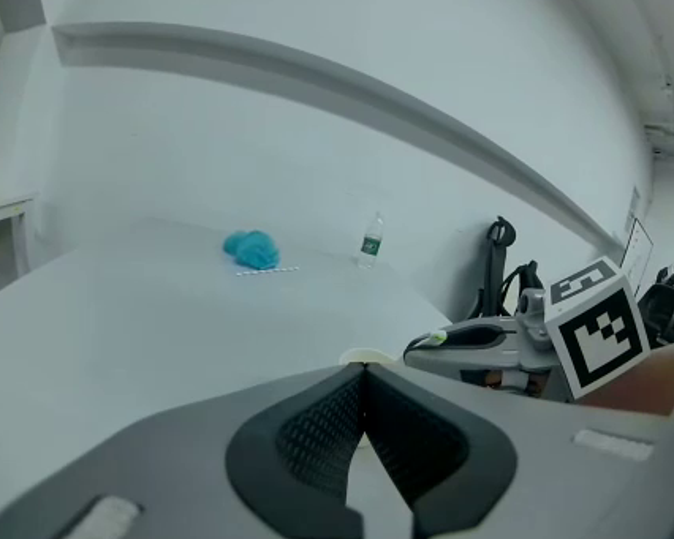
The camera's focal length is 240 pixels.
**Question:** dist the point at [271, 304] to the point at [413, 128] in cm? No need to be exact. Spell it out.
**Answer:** Ninety-nine centimetres.

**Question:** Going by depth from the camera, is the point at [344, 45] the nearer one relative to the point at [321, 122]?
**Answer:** Yes.

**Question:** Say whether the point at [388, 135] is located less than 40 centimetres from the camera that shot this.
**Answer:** No.

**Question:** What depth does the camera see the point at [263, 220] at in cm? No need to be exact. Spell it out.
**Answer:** Ninety-nine centimetres.

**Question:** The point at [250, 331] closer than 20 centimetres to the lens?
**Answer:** No.

